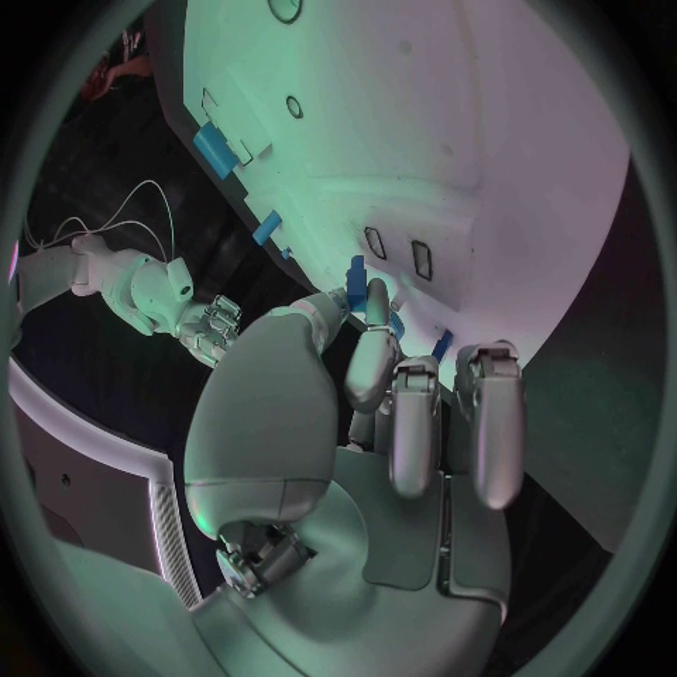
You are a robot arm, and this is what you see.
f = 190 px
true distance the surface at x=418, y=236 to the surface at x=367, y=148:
4.4cm
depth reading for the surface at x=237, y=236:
78.5cm
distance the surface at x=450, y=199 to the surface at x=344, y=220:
8.3cm
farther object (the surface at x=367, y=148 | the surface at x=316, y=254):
the surface at x=316, y=254
